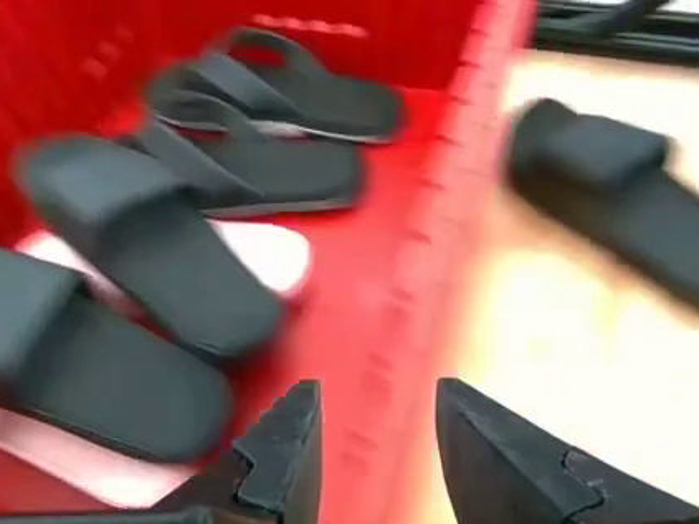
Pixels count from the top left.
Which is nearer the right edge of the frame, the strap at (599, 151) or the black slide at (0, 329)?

the strap

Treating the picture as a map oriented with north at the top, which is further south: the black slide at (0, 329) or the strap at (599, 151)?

the black slide

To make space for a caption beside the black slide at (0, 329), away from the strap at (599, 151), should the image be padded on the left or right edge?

left

